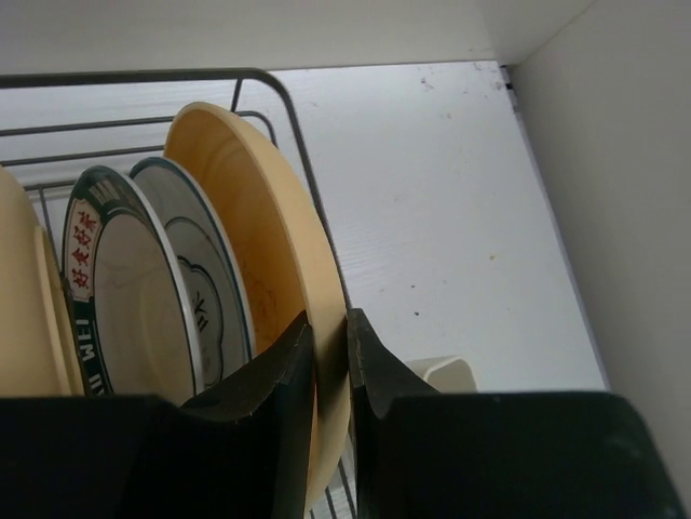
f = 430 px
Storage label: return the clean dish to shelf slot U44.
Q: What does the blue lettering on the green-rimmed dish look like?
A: The Chinese lettering is red, not blue.
Q: Of the outermost yellow plate at (254,205) and the surface at (632,51), which has the smaller depth?
A: outermost yellow plate at (254,205)
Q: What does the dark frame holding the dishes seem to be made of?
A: It seems to be made of metal wire.
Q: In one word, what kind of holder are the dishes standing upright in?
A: Rack
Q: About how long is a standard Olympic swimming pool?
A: A standard Olympic swimming pool is 50 metres long.
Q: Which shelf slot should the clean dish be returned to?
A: Slot U44
Q: Pick the nearer of the surface at (293,62) and the surface at (566,358).
A: surface at (293,62)
Q: If you measured straight from the outermost yellow plate at (254,205) to the surface at (334,106) with a ruler, what would you get? I need it in cm. Roughly is fine. Leave out the unit.
A: 25
